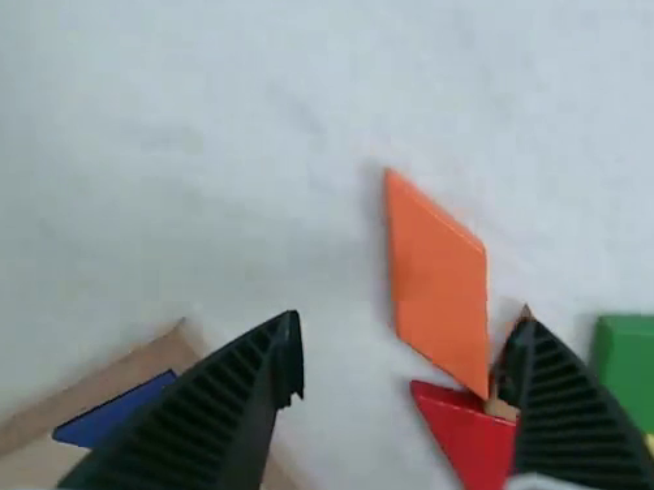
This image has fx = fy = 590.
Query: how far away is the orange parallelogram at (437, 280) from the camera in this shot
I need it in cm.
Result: It's about 16.1 centimetres away.
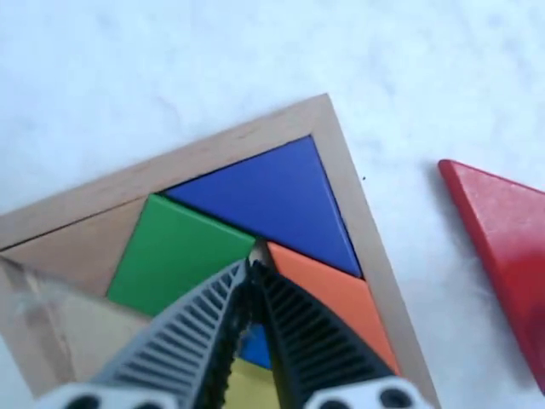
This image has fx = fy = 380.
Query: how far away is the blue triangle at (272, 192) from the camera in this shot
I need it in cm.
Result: It's about 11.9 centimetres away.
